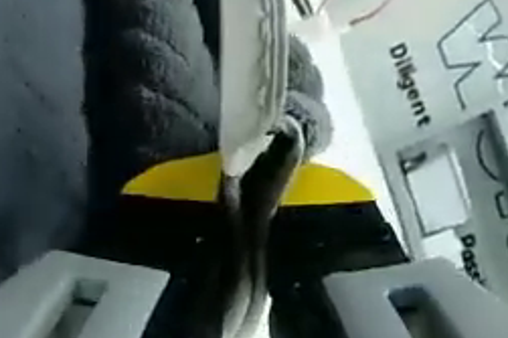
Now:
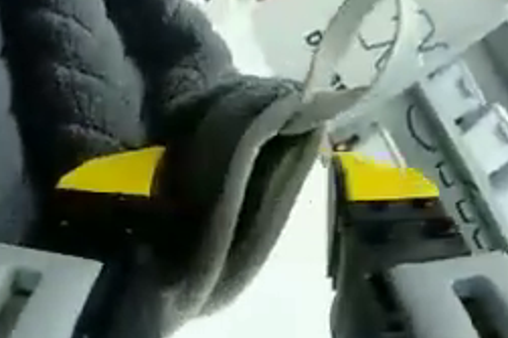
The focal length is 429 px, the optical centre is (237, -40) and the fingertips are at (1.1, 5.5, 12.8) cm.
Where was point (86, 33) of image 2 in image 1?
[178, 58]
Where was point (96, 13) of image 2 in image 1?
[191, 39]
